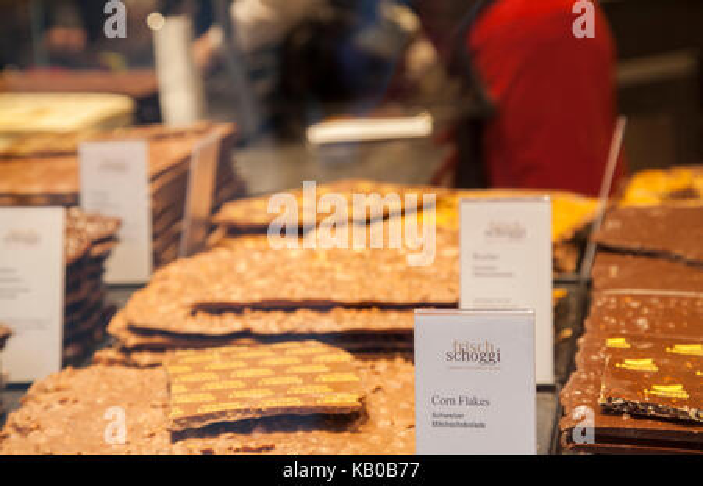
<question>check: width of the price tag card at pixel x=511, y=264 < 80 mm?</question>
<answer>Yes</answer>
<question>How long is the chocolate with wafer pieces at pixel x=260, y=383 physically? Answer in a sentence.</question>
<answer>I'd say 126 mm.</answer>
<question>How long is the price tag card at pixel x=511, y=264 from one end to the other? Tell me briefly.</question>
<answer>133 mm end to end.</answer>
